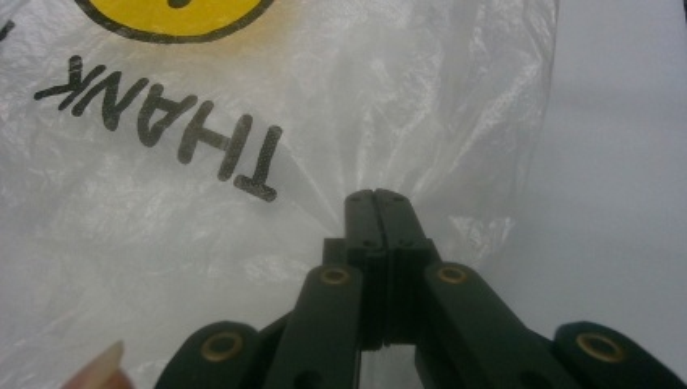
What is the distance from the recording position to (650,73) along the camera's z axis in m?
0.15

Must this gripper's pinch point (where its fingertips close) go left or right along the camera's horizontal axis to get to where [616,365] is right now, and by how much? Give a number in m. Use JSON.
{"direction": "right", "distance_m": 0.031}

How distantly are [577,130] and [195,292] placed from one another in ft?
0.56

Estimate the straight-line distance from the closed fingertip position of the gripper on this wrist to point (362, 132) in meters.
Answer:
0.07

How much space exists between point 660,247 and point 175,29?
25.0 centimetres

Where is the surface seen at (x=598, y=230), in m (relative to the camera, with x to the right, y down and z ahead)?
(0.095, 0.013, 0.130)

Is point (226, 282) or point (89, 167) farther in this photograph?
point (89, 167)

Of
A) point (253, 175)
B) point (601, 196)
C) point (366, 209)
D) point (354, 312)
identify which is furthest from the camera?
point (253, 175)

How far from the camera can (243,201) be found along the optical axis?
162mm

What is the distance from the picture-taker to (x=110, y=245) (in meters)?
0.16

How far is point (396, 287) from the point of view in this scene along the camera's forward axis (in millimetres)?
81

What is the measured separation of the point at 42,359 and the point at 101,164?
89 millimetres

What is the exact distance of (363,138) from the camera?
16.4cm

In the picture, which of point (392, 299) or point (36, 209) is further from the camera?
point (36, 209)

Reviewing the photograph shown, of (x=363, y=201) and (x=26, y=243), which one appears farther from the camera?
(x=26, y=243)

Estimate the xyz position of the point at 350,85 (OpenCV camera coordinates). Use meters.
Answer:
(0.004, -0.055, 0.173)

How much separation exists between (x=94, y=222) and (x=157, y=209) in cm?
3.1

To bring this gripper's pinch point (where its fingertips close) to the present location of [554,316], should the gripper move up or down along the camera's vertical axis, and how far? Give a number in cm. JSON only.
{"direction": "down", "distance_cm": 3.4}

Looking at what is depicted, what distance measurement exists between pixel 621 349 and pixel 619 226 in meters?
0.10

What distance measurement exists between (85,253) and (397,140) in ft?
0.51

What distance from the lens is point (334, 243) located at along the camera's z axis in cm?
9.0

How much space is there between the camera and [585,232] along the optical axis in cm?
13.1

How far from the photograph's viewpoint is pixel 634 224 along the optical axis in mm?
128

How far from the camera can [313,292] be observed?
0.07 meters

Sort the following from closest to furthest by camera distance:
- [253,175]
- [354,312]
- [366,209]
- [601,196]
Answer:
[354,312], [366,209], [601,196], [253,175]

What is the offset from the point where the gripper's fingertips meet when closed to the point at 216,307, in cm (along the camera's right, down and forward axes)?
(-5.9, 3.6, 2.7)

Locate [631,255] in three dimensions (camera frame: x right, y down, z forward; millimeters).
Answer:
(104, 21, 125)
